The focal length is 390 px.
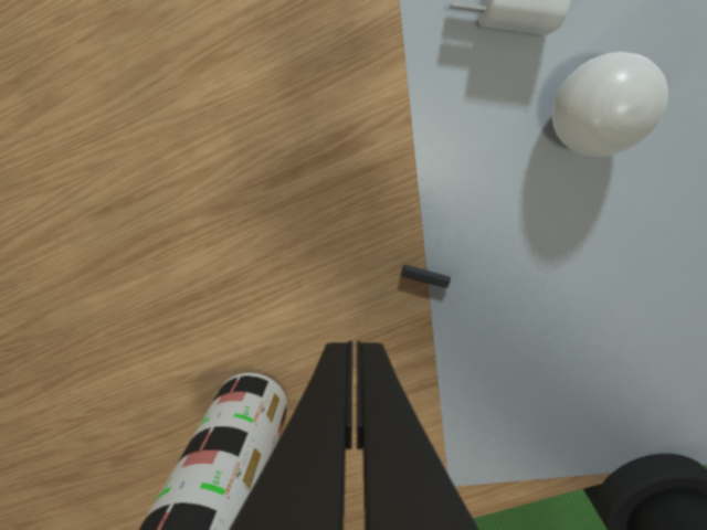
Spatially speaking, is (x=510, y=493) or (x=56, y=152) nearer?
(x=56, y=152)

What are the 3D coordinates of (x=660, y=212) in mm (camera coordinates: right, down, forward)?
(192, -33, 246)

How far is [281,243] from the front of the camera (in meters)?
0.262

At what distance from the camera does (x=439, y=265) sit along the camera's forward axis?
10.32 inches

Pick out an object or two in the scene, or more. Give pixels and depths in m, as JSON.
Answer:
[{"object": "can", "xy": [222, 457], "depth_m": 0.215}, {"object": "ball", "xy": [610, 104], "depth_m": 0.184}, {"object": "charger", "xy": [519, 14], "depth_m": 0.194}]

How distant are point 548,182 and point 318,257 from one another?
152 mm

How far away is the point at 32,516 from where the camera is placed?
0.352 m

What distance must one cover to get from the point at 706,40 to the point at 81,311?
426 mm

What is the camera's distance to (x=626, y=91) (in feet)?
0.592

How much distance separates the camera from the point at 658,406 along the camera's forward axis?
0.955 feet

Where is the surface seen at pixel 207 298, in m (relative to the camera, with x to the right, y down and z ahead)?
(-0.103, 0.024, 0.277)

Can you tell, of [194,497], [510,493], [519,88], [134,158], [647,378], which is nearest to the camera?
[194,497]

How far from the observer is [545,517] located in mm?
1426

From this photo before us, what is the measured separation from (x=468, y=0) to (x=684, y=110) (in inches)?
5.51

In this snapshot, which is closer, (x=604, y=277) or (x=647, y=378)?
(x=604, y=277)

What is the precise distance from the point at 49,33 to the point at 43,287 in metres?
0.164

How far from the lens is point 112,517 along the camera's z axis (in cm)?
34.8

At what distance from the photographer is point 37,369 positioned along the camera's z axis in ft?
0.987
